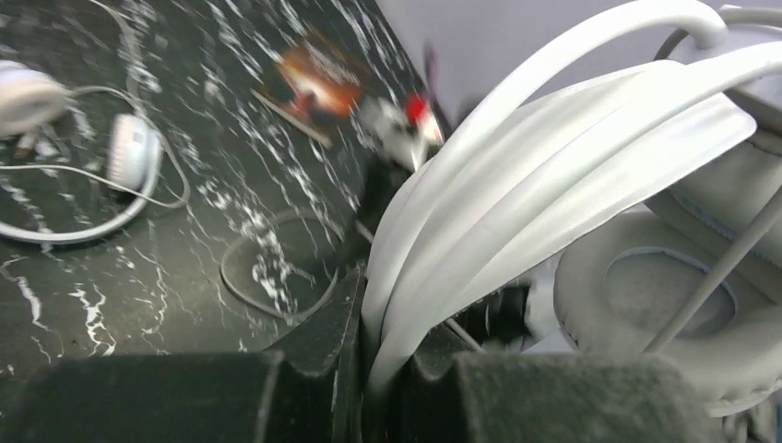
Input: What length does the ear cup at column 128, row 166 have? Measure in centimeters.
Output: 8.2 cm.
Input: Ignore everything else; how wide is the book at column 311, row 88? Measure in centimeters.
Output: 15.5 cm.
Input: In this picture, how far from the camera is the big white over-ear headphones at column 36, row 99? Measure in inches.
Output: 16.6 in.
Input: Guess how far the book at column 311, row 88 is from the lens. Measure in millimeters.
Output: 695 mm.
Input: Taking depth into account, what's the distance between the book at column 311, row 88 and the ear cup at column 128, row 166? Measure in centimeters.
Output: 34.7 cm.
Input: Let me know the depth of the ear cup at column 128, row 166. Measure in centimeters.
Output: 43.9 cm.
